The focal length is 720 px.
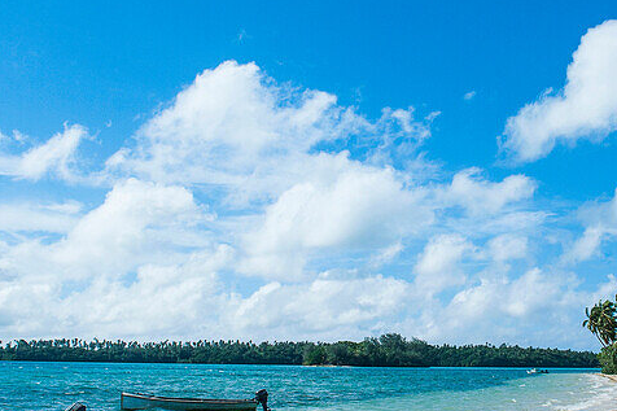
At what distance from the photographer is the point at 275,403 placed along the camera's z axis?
144 feet

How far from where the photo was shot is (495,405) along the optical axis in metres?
37.4

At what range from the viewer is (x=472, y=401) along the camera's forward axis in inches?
1641

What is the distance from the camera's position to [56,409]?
39363mm

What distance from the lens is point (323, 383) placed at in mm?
81294

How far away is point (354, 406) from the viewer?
130 feet
